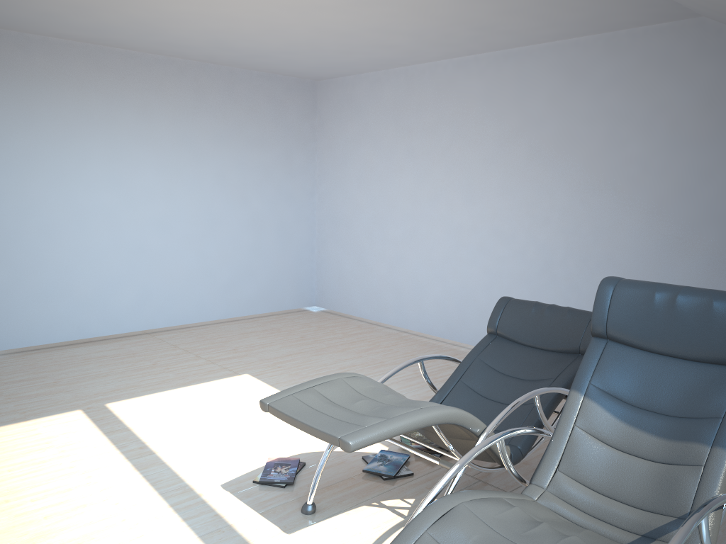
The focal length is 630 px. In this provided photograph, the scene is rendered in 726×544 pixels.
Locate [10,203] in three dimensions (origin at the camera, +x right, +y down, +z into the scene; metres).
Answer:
(-3.23, -0.63, 5.76)

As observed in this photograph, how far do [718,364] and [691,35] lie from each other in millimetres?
3234

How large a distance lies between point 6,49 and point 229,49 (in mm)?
1966

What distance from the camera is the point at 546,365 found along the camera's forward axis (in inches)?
141

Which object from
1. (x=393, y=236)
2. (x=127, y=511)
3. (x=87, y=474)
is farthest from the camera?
(x=393, y=236)

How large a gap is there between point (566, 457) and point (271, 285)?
18.4ft

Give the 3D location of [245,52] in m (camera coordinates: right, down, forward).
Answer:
(-1.18, -2.20, 6.32)

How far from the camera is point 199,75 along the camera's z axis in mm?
6864

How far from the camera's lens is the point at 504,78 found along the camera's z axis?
593 centimetres

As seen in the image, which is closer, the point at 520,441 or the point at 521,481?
the point at 521,481

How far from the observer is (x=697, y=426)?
240cm

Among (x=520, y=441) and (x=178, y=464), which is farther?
(x=178, y=464)

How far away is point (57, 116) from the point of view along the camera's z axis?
5.94m

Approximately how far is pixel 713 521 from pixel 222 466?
99.7 inches

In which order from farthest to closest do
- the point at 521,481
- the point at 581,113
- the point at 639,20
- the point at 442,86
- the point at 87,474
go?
1. the point at 442,86
2. the point at 581,113
3. the point at 639,20
4. the point at 87,474
5. the point at 521,481

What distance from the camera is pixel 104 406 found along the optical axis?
458cm

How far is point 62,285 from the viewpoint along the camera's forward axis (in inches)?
242

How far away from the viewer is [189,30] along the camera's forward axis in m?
5.45

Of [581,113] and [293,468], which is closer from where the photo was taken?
[293,468]

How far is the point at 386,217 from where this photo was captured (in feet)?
23.7

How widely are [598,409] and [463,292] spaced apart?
3.84 metres

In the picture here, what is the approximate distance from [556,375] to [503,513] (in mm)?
1391

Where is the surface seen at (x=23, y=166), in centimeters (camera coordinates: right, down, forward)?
(-313, -98, 580)
